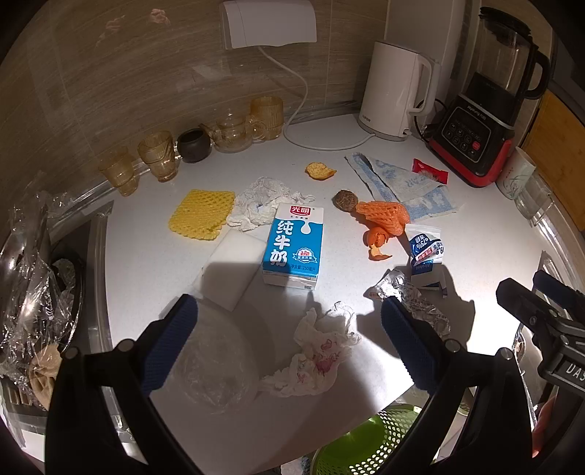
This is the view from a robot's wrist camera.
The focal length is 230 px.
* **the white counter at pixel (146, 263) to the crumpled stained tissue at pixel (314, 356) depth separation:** 3 inches
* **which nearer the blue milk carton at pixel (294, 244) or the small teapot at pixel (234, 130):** The blue milk carton
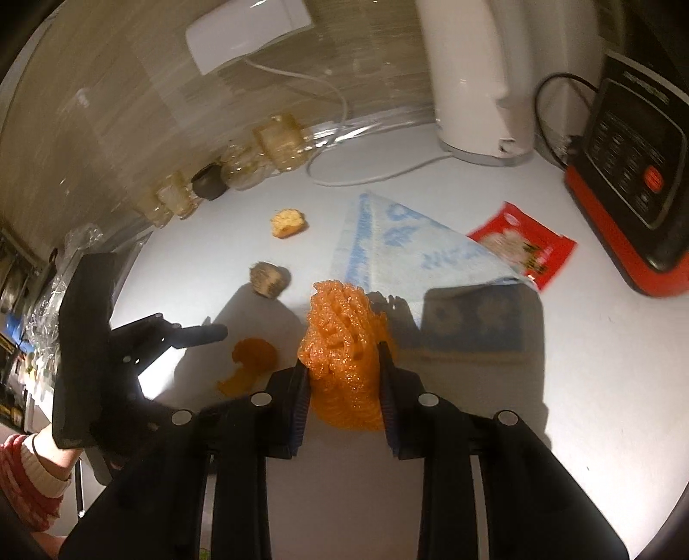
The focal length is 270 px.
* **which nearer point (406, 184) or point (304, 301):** Point (304, 301)
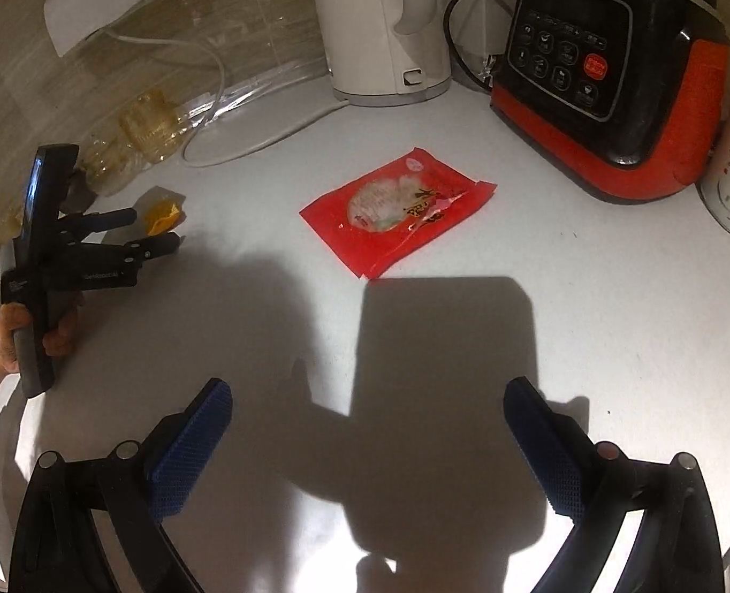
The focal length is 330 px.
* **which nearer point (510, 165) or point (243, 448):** Point (243, 448)
